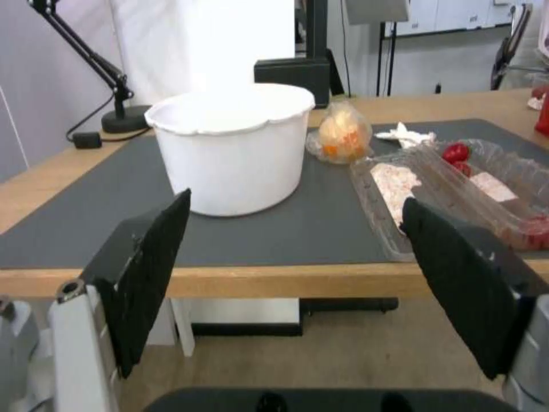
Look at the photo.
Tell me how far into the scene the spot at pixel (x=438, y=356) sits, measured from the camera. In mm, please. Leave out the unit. 1104
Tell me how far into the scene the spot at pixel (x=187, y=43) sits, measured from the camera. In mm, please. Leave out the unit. 826
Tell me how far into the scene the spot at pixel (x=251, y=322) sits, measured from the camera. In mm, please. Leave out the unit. 1230
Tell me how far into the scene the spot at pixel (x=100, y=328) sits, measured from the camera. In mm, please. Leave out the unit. 71
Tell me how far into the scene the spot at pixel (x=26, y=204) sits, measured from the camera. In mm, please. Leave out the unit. 407
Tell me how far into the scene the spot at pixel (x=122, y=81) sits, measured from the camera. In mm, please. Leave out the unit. 705
